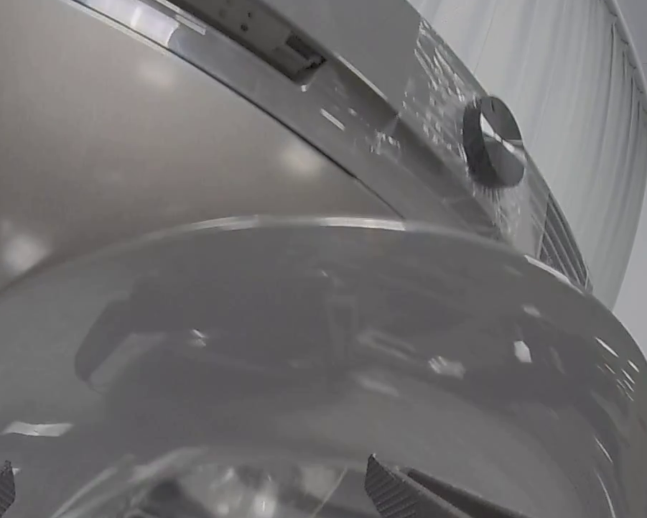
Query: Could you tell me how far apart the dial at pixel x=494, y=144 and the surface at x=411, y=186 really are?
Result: 7.1 cm
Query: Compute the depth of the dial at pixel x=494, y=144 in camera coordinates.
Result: 24.0 cm
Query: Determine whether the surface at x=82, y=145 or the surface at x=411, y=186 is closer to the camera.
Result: the surface at x=82, y=145
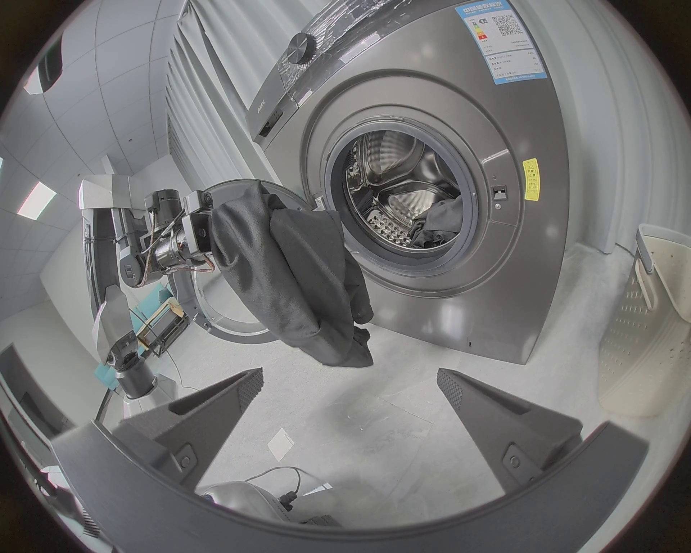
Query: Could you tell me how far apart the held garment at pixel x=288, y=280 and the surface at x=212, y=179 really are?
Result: 212.3 cm
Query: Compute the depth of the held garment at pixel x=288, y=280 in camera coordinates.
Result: 20.4 cm
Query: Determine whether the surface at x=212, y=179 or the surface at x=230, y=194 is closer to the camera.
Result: the surface at x=230, y=194
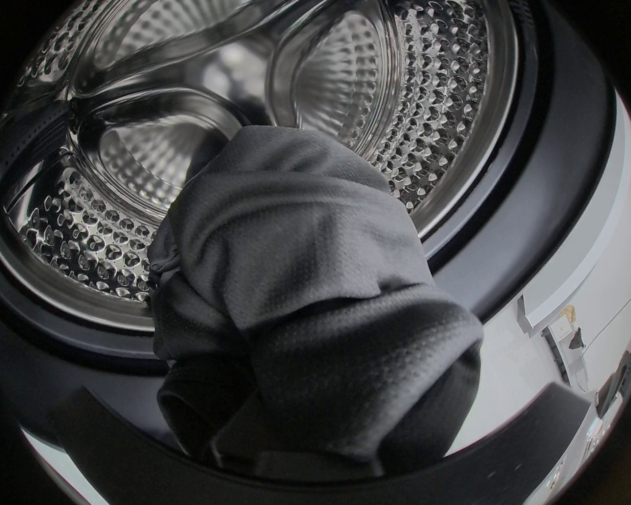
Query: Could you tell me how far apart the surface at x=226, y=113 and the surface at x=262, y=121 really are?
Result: 4.5 cm
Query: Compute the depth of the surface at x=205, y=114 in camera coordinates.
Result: 14.4 cm
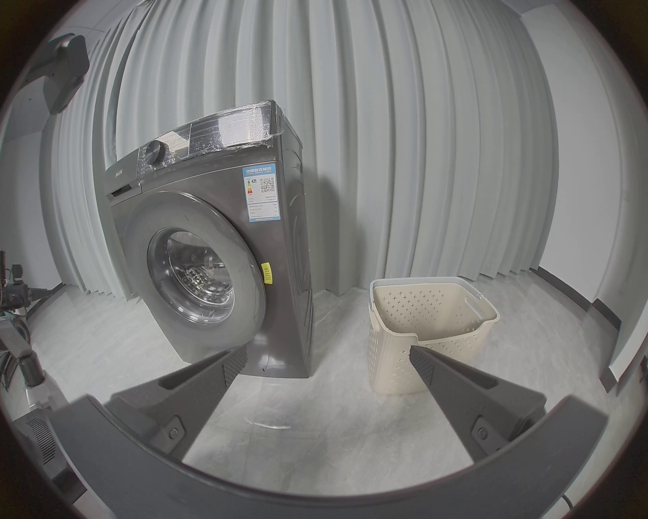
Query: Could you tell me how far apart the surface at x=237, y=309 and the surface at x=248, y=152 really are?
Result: 38.8 cm
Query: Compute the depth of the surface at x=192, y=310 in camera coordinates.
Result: 48.1 cm
